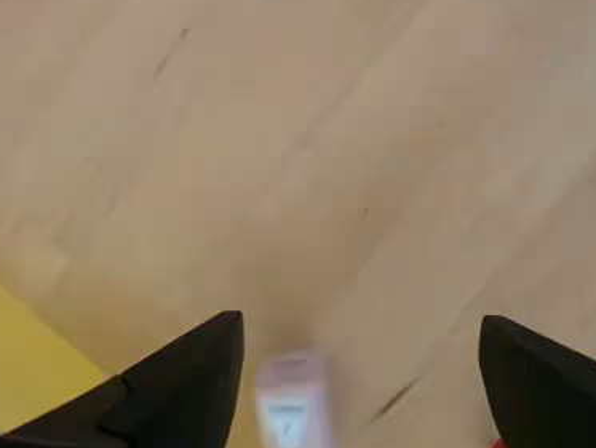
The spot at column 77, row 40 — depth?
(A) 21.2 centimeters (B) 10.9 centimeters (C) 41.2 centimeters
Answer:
(A) 21.2 centimeters
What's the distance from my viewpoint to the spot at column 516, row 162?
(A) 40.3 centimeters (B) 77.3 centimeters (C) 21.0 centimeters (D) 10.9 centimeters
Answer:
(C) 21.0 centimeters
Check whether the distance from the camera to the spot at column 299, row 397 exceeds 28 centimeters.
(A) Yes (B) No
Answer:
(B) No
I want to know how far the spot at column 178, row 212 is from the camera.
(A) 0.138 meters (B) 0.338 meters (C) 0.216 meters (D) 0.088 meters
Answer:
(C) 0.216 meters
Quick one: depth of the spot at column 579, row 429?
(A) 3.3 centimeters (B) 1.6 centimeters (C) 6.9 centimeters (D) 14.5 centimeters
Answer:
(C) 6.9 centimeters
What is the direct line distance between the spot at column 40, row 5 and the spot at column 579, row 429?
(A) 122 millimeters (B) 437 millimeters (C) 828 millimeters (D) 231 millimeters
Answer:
(D) 231 millimeters
